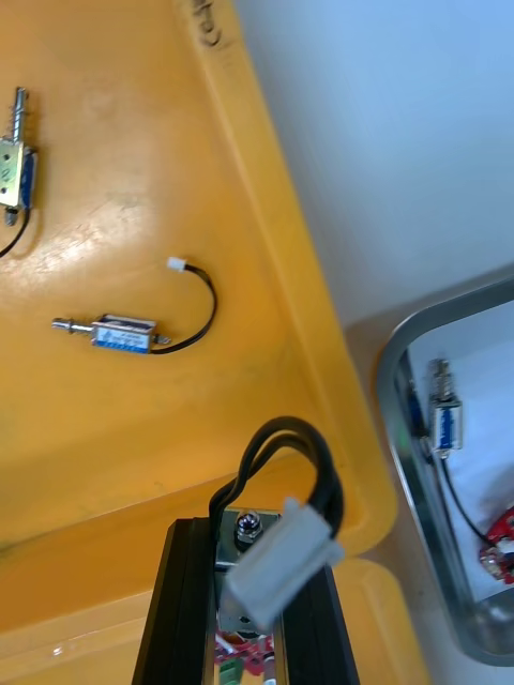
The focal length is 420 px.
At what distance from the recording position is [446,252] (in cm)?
22.1

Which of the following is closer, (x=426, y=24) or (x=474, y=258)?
(x=426, y=24)

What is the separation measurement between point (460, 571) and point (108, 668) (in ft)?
0.862

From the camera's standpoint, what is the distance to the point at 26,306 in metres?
0.227

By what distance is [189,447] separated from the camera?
254mm

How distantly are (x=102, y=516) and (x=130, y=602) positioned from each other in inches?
2.91

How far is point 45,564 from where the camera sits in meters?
0.250

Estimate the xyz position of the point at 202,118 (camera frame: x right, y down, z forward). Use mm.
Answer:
(-21, -102, 200)

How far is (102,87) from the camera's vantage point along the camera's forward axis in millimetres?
196

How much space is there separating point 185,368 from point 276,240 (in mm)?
110

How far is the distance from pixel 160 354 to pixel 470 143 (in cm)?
19.1

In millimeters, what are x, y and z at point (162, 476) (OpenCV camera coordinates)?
(-52, 90, 260)

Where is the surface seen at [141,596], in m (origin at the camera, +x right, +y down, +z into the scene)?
(-0.051, 0.130, 0.204)

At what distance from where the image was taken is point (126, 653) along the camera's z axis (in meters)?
0.303

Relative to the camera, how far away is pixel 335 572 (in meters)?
0.199

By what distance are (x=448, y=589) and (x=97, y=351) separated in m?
0.254

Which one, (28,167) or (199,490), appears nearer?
(28,167)

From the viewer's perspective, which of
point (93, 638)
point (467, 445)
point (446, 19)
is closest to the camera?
point (446, 19)

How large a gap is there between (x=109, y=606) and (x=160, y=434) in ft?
0.292

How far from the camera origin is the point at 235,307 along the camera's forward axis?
0.228 m

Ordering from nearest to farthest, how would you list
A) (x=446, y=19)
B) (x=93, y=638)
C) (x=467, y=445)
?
1. (x=446, y=19)
2. (x=93, y=638)
3. (x=467, y=445)

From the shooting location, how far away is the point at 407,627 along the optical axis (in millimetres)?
210
